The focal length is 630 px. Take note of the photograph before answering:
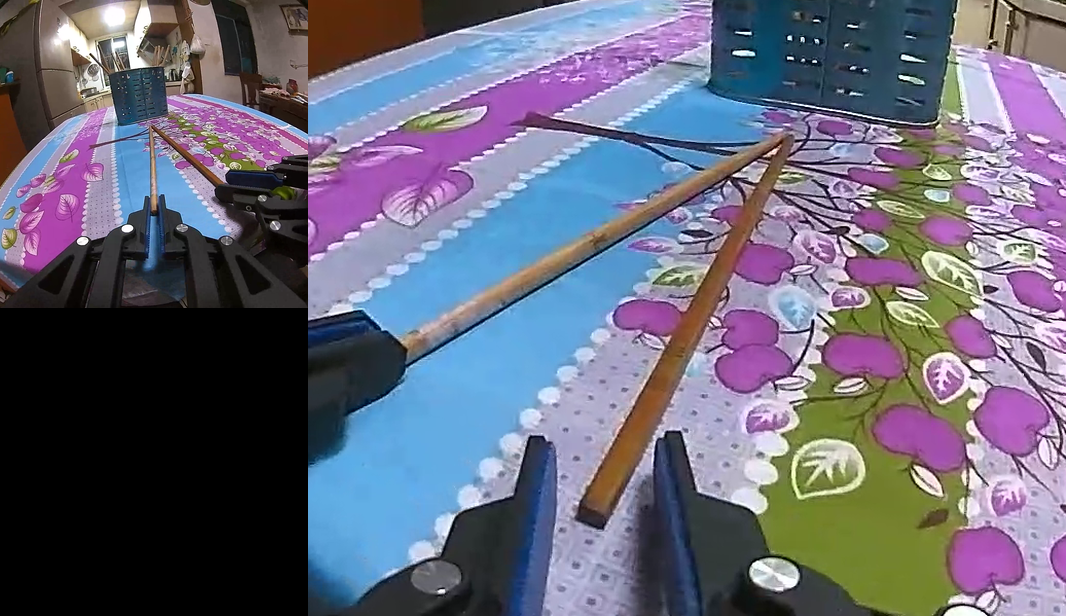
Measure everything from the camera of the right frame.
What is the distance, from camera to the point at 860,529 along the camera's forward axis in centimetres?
12.5

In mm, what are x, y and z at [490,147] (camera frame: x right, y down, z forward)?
(-95, -79, 292)

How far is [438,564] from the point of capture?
0.257 ft

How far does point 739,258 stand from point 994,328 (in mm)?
89

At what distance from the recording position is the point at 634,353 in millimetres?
169

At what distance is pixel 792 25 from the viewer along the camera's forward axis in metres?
0.335

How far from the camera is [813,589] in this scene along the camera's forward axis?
7.7cm

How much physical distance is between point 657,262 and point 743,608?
14.3 centimetres

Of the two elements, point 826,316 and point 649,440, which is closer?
point 649,440

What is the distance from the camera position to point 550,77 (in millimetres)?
405

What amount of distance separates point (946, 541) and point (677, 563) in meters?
0.068

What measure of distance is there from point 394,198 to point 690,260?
0.130 meters

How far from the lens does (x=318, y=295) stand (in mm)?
182

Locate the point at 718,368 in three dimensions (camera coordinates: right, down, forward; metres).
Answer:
(0.008, 0.016, 0.166)

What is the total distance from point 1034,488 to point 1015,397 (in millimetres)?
34

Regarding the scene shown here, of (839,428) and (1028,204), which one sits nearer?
(839,428)

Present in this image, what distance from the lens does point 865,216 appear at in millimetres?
246

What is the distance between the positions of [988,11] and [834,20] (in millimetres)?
2943

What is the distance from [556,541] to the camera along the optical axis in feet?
0.389

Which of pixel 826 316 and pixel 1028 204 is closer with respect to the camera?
pixel 826 316

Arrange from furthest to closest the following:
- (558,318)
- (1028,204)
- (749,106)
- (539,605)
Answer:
(749,106)
(1028,204)
(558,318)
(539,605)

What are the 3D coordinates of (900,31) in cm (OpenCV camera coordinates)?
(12.5, -15.5, 32.1)

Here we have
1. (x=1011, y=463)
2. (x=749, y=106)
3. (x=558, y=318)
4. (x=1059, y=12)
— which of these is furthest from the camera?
(x=1059, y=12)
